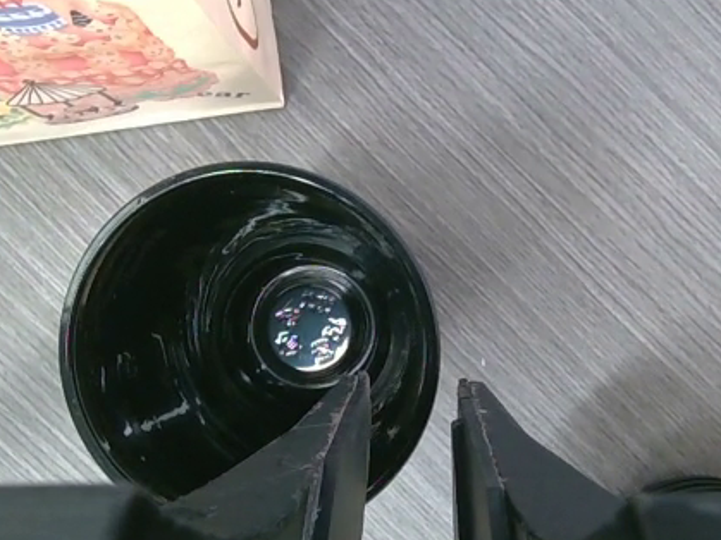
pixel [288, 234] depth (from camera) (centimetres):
20.4
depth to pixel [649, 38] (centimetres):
27.3
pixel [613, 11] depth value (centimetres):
27.5
